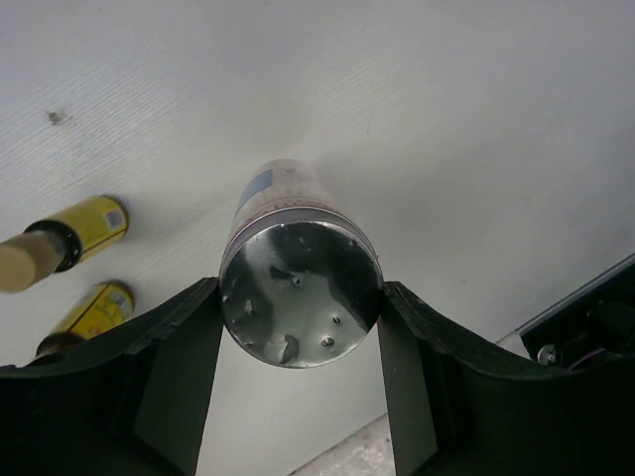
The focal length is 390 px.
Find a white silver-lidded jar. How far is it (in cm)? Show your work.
Pixel: (301, 272)
Edges: (225, 324), (350, 222)
Apparent size = sqrt((350 - 225)**2 + (324 - 222)**2) = 161 px
True size ~ 5.4 cm
Depth = focal length * true size / apparent size = 390 * 5.4 / 161 = 13.1 cm
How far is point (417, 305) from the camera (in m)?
0.11
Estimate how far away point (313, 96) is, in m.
0.35
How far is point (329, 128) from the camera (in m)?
0.36
